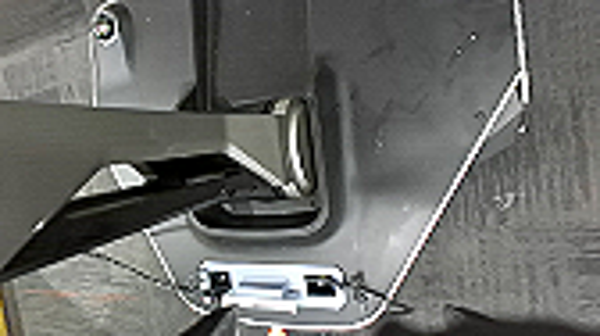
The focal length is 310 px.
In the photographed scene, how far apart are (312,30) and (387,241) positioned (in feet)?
0.955

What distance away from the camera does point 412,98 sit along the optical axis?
37.2cm

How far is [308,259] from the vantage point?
42.6 cm

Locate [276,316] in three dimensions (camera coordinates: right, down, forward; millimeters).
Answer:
(-21, 205, 437)

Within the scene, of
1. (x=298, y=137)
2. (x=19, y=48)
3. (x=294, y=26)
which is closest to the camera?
(x=298, y=137)

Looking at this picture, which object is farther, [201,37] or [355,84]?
[201,37]

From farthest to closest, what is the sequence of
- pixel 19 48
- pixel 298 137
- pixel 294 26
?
1. pixel 19 48
2. pixel 294 26
3. pixel 298 137

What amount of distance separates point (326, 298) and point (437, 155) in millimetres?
231

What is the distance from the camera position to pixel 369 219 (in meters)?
0.395

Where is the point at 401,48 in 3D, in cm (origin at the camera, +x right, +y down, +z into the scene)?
(13.3, -14.7, 37.5)

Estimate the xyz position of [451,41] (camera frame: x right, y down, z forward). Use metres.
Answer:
(0.183, -0.148, 0.354)

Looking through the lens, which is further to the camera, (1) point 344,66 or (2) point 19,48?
(2) point 19,48

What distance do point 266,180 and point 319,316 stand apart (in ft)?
0.696

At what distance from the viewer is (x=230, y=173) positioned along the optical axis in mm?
328

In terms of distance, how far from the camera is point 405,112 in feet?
1.232

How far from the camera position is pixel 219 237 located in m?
0.476

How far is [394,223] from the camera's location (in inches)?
15.10

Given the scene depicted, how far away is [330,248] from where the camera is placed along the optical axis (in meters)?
0.414

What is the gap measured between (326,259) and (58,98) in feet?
3.459

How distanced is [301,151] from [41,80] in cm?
110.0

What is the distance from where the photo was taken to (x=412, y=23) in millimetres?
370

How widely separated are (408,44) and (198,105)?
313mm

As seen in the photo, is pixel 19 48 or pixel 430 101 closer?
pixel 430 101
